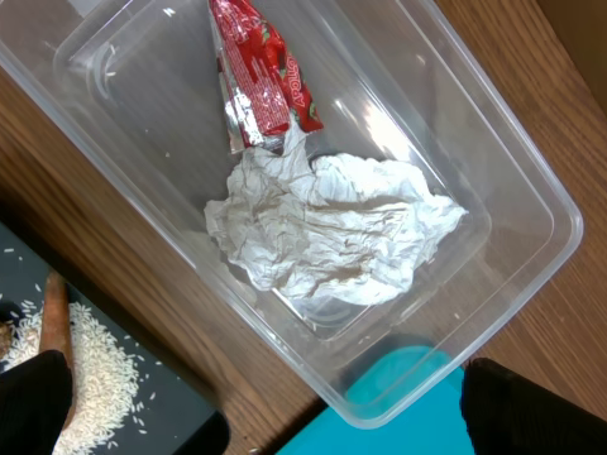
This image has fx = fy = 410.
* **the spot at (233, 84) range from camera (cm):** 27.2
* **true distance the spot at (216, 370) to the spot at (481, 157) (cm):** 27.1
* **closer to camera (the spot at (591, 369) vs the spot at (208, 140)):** spot at (208, 140)
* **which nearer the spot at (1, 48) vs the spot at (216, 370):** spot at (1, 48)
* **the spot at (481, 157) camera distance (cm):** 33.4
